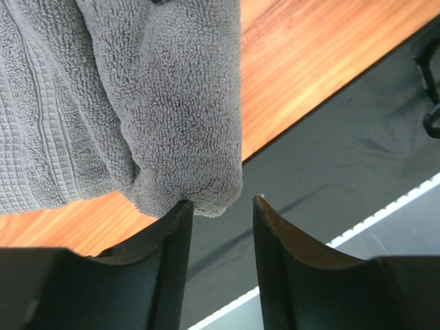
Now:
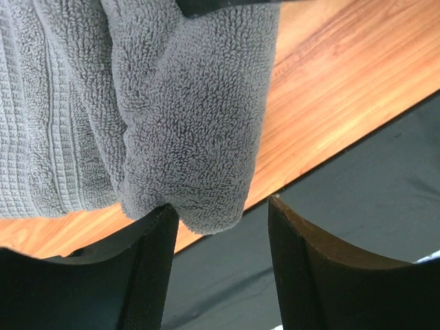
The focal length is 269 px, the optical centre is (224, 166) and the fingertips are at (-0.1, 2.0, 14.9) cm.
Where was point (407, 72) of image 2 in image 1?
[353, 42]
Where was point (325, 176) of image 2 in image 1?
[289, 142]
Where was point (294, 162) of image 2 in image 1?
[260, 131]
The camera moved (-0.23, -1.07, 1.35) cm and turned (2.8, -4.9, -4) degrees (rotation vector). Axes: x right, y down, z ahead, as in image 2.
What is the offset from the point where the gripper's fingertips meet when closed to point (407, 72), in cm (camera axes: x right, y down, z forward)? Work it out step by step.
In image 1: (353, 42)
Lens distortion: small
Corrected for the turn = (353, 42) rotated by (-2.8, 4.9, 4) degrees = (388, 62)
Shift in x = 388 - 407 = -19 px
Pixels from centre = 388 - 224 = 164 px
Depth = (focal length * move right - pixels from centre * move ahead) / shift = (269 * (-0.23) - 164 * 1.35) / (-19) = (-61.87 - 221.4) / (-19) = -283.27 / (-19) = 14.9 cm
Right of the camera ≈ 10.3 cm
Down from the camera ≈ -5.3 cm
From the fingertips = (right, down, depth) - fingertips = (10.3, -5.3, 14.9) - (-0.1, 2.0, 14.9) = (10.4, -7.3, 0.0) cm
Would closing now pinch that exact spot? no
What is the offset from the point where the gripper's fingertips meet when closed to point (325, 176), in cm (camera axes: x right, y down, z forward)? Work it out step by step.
In image 1: (289, 142)
Lens distortion: small
Corrected for the turn = (289, 142) rotated by (-2.8, 4.9, 4) degrees = (315, 160)
Shift in y = 160 - 176 = -16 px
Pixels from centre = 160 - 166 = -6 px
Depth = (focal length * move down - pixels from centre * move ahead) / shift = (269 * (-1.07) - (-6) * 1.35) / (-16) = (-287.83 - (-8.1)) / (-16) = -279.73 / (-16) = 17.5 cm
Right of the camera = (x - centre x) * depth / focal length = (325 - 224) * 17.5 / 269 = 6.6 cm
Down from the camera = (y - centre y) * depth / focal length = (176 - 166) * 17.5 / 269 = 0.7 cm
From the fingertips = (right, down, depth) - fingertips = (6.6, 0.7, 17.5) - (-0.1, 2.0, 14.9) = (6.7, -1.3, 2.6) cm
Would closing now pinch that exact spot? no
